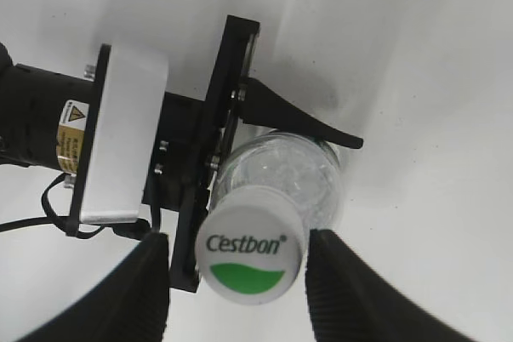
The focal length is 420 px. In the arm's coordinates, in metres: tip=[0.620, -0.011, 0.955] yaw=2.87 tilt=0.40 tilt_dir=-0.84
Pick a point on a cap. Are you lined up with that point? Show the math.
Cap: pixel (249, 258)
Where the gripper would land: (239, 261)
Gap right in the image: about 0.004 m
Gap up in the image: about 0.003 m
Image right, in the arm's axes = (cos(yaw), sin(yaw)) = (cos(2.87), sin(2.87)) = (-0.963, 0.268)
Image up, in the arm's axes = (-sin(yaw), cos(yaw)) = (-0.268, -0.963)
Move = gap right * image right + gap up * image up = 0.004 * (-0.963, 0.268) + 0.003 * (-0.268, -0.963) = (-0.005, -0.002) m
New position = tip + move = (0.620, -0.011) + (-0.005, -0.002) = (0.615, -0.013) m
Distance to move = sqrt((-0.005)^2 + (-0.002)^2) = 0.005 m
Lined up (within 0.02 m)? 0.005 < 0.02, so yes
